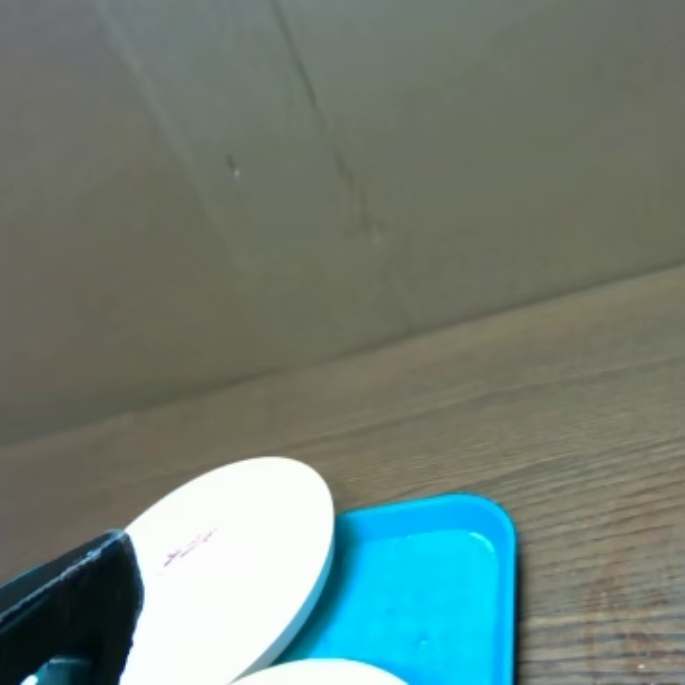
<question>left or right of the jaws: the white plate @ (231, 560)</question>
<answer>left</answer>
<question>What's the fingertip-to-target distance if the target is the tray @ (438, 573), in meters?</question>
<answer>0.270 meters</answer>
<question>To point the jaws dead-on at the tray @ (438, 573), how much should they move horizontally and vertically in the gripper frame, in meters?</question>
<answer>0.002 meters to the right / 0.192 meters down</answer>
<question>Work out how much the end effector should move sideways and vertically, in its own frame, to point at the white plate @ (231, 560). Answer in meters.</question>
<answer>0.133 meters to the left / 0.228 meters down</answer>
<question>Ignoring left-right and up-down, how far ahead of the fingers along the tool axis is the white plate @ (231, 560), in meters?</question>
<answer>0.235 meters</answer>
